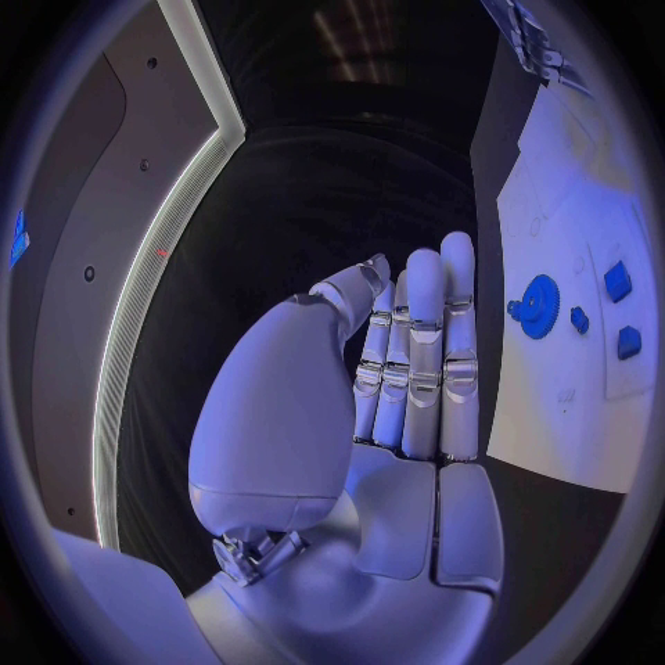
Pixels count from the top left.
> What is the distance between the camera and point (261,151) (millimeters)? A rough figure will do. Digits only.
908
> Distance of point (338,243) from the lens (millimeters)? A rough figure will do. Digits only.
682
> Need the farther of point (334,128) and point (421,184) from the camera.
point (334,128)
